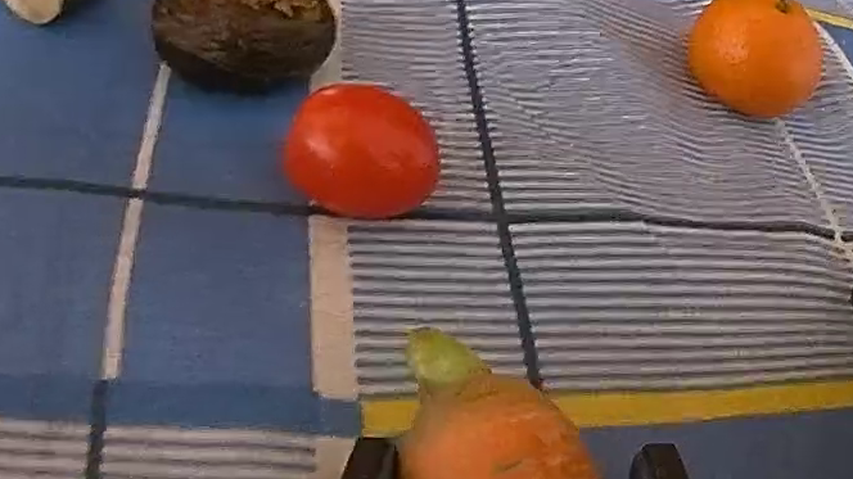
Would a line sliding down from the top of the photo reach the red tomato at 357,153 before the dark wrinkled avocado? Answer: no
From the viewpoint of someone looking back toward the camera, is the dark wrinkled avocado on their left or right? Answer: right
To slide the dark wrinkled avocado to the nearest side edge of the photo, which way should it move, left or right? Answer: left
